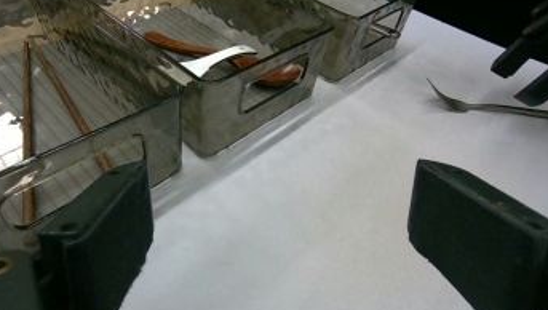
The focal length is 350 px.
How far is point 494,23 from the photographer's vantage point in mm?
675

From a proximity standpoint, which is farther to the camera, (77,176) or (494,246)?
(77,176)

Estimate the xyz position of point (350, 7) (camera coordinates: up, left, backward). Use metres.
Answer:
(0.206, -0.106, -0.490)

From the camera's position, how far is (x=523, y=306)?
0.07 m

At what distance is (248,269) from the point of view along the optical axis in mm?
225

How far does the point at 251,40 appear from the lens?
1.329 feet

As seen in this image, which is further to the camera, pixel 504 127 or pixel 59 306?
pixel 504 127

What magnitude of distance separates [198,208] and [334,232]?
3.96 inches

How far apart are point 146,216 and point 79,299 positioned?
0.03 m

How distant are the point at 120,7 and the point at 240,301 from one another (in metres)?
0.38

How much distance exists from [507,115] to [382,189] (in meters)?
0.22

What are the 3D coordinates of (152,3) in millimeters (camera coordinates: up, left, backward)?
(196, 158, -440)

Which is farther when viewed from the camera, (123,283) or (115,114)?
(115,114)

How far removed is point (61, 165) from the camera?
0.581ft

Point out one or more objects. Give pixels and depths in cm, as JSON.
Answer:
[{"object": "fork", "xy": [505, 109], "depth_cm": 40.8}]

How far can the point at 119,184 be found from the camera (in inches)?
3.16

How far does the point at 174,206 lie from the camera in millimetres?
248

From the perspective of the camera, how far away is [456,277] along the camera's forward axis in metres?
0.08
